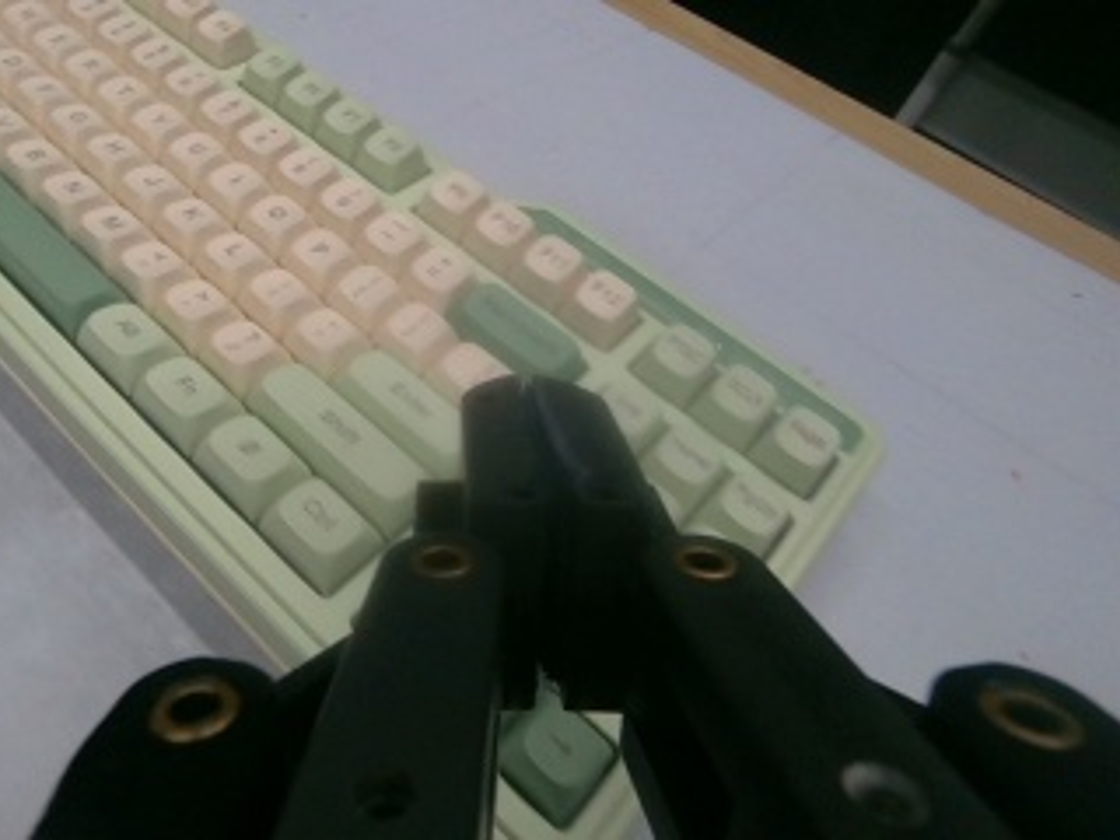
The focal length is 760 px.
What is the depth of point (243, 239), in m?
0.211
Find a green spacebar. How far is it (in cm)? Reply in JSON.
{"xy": [47, 264], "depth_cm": 19.6}
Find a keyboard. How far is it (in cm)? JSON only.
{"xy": [246, 281], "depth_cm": 20.4}
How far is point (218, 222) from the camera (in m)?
0.214
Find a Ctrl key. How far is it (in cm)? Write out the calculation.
Position in the image: (554, 747)
Opposite edges: (512, 729), (593, 790)
Size in pixels = √((593 − 512)² + (790 − 729)²) = 101 px
Real size ≈ 1.9 cm
Depth = focal length × real size ÷ size in pixels = 760 × 1.9 ÷ 101 = 14.3 cm
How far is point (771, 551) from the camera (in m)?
0.181
